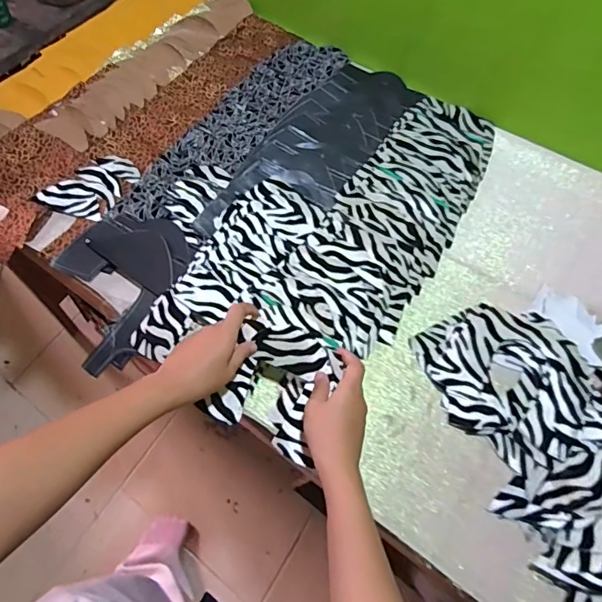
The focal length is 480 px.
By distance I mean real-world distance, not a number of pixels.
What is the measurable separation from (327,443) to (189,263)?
0.931 feet

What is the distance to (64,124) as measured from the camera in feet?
2.306

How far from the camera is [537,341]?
637 mm

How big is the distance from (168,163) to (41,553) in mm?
967

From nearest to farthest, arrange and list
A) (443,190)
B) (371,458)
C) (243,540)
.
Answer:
(371,458) → (443,190) → (243,540)

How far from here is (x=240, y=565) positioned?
1.223m

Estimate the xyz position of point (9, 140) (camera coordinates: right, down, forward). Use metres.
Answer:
(-0.459, -0.251, 0.680)

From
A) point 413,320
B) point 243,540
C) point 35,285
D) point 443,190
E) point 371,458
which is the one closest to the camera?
point 371,458

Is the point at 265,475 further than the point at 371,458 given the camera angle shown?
Yes

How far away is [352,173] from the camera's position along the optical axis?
0.715 metres

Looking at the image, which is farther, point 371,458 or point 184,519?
point 184,519

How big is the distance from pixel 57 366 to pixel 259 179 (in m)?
0.977

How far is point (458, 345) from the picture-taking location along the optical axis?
2.090 feet

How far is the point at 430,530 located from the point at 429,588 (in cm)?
45.9

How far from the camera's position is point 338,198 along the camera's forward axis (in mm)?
694

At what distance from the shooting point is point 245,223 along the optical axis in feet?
2.162

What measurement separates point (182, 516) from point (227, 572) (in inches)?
6.14

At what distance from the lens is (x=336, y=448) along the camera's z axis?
0.483 meters

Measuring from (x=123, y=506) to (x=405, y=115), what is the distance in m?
1.097

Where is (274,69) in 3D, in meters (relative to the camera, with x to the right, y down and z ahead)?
(-0.045, -0.406, 0.796)

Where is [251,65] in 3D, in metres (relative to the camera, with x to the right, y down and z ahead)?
(-0.087, -0.424, 0.810)

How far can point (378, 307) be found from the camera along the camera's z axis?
64.8 centimetres

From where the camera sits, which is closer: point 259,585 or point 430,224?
point 430,224
